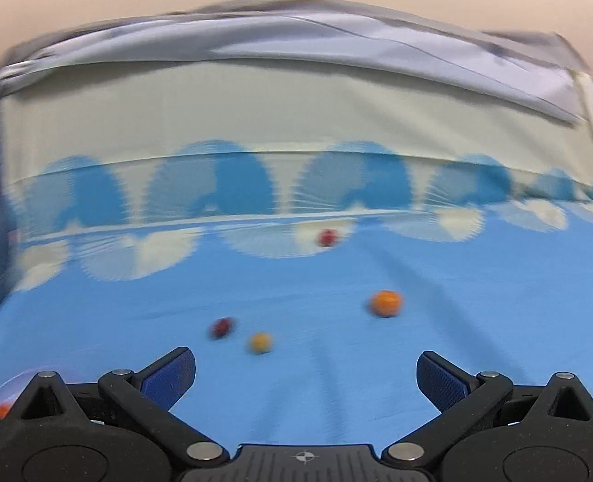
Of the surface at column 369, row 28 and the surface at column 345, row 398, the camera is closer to the surface at column 345, row 398.
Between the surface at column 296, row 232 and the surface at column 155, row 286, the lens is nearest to the surface at column 155, row 286.
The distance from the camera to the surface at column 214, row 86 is 596 millimeters.
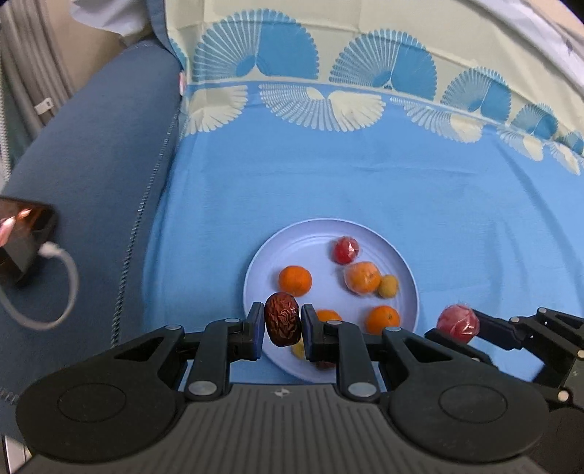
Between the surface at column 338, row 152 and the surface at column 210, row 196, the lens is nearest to the surface at column 210, row 196.
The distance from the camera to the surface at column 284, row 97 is 514 millimeters.
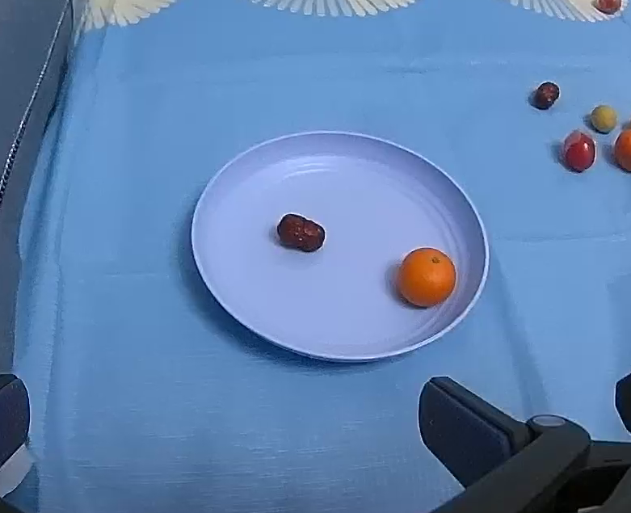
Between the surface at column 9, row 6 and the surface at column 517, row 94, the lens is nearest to the surface at column 9, row 6.
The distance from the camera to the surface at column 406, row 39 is 591 millimeters.
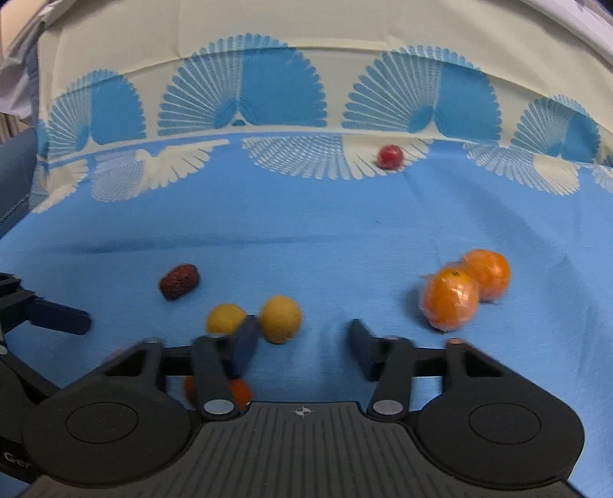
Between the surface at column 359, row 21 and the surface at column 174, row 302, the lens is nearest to the surface at column 174, row 302.
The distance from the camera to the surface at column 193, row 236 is 248 millimeters.
